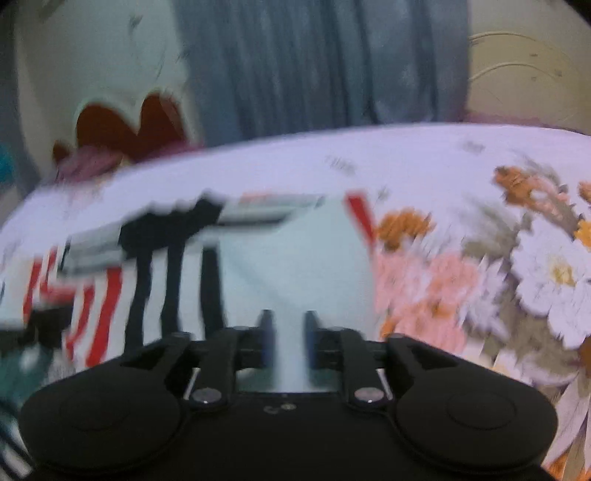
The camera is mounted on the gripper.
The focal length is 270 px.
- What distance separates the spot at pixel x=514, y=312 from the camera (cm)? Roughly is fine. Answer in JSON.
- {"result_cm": 15}
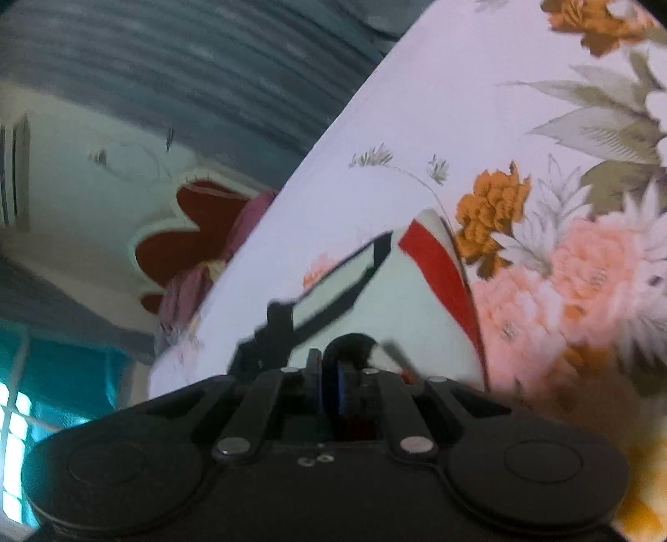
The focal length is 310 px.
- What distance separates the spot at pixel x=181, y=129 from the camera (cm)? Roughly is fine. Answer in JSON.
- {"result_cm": 122}
